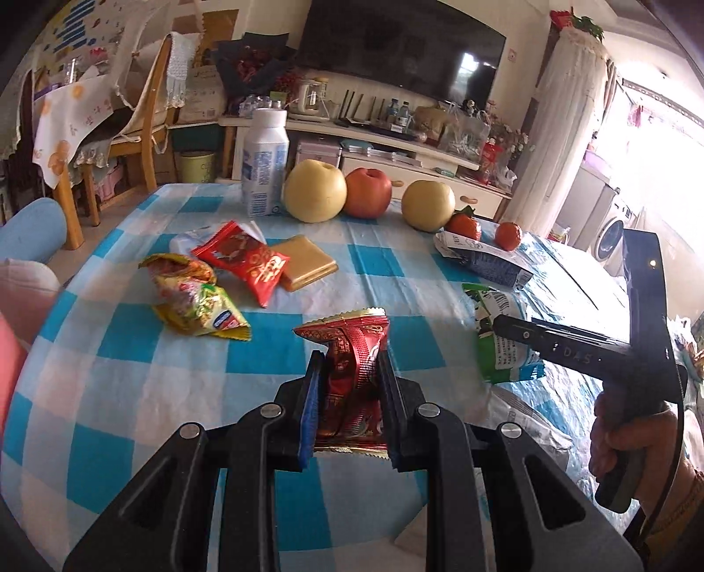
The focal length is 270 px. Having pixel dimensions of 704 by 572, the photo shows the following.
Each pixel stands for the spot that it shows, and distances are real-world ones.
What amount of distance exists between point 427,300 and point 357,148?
1251 millimetres

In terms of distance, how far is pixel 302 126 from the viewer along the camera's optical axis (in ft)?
3.62

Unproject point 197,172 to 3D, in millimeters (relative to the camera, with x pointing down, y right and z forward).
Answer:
(-623, -822, 1155)

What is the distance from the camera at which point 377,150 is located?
1.30 metres

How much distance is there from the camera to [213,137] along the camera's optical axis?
1.07 m

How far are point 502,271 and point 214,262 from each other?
0.33 meters

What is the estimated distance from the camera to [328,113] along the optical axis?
124.6 centimetres

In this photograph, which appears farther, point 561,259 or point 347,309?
point 561,259

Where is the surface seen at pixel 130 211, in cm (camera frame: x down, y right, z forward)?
(-10.6, -29.8, 25.8)

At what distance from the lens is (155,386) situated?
13.1cm

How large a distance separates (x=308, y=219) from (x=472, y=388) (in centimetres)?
25.3

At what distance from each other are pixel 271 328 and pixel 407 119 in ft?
5.09

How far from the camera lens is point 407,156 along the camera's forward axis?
1362mm

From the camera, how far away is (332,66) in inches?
43.22

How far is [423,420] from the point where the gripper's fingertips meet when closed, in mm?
63

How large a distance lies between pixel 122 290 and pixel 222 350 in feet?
0.40

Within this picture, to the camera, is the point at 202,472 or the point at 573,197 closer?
the point at 202,472

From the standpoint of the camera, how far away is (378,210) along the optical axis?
35.6 cm

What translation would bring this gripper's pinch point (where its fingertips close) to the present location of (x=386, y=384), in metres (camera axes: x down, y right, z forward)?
(-0.002, 0.012, -0.040)

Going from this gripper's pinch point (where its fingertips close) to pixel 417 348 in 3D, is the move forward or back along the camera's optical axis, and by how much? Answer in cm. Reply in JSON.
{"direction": "forward", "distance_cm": 8.1}

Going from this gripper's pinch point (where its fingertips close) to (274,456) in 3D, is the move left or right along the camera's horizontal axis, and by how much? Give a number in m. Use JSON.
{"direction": "left", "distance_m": 0.021}

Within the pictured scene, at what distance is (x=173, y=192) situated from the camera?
330 mm

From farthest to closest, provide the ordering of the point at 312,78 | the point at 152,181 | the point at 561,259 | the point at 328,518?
the point at 312,78, the point at 152,181, the point at 561,259, the point at 328,518

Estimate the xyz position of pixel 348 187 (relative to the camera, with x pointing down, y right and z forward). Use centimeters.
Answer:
(-13.5, -0.7, 33.6)

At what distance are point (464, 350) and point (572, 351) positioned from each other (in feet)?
0.35

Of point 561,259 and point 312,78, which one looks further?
point 312,78

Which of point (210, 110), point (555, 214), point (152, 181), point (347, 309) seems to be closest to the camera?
point (347, 309)
